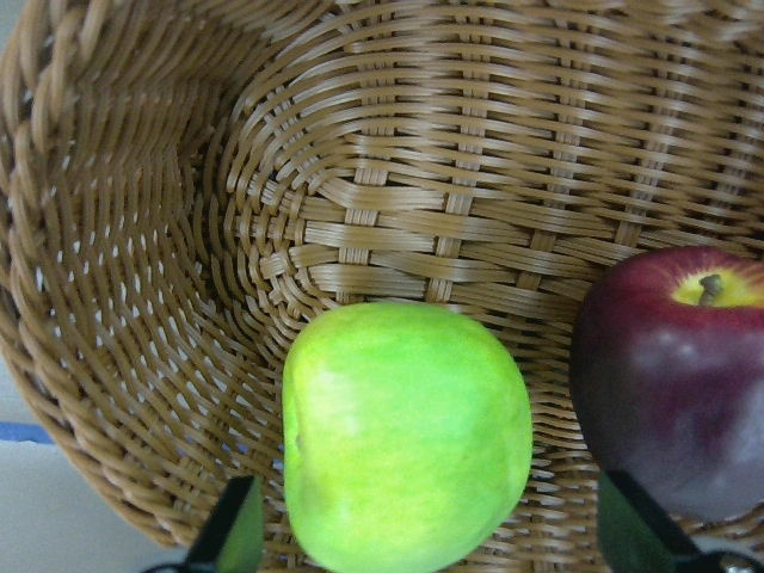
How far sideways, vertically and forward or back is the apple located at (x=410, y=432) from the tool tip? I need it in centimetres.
0.5 centimeters left; 1.9 centimeters up; 0.5 centimeters back

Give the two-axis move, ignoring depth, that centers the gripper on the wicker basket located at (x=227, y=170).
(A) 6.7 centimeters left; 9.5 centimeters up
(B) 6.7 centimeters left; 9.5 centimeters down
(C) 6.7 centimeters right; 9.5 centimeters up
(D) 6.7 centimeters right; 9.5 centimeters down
(A)

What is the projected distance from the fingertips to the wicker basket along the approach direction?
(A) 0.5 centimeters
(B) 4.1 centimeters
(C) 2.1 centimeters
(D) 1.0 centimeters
(B)

